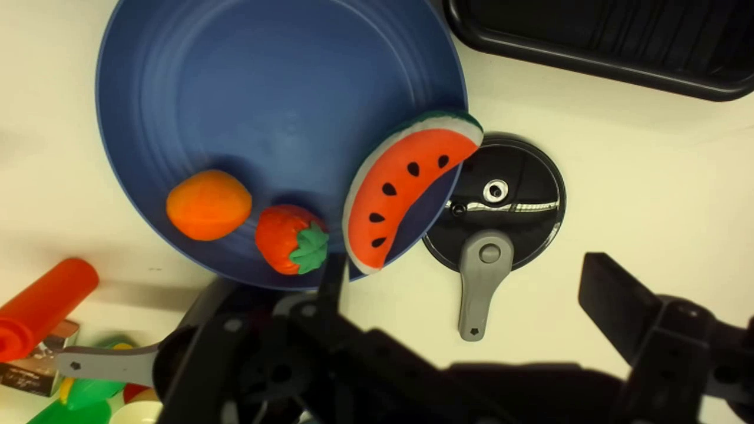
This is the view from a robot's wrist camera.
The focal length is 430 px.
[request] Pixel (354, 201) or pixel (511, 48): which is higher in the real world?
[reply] pixel (354, 201)
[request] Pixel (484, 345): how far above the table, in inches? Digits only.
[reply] 0.0
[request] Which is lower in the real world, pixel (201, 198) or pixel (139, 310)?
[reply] pixel (139, 310)
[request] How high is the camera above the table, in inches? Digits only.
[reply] 13.2
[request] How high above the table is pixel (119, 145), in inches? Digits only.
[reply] 1.2
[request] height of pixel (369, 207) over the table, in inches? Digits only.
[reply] 2.3
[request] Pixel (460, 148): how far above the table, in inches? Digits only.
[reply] 2.4
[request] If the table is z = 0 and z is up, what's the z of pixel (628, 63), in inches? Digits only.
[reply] 0.9
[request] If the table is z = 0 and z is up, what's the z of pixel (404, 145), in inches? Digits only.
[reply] 2.3
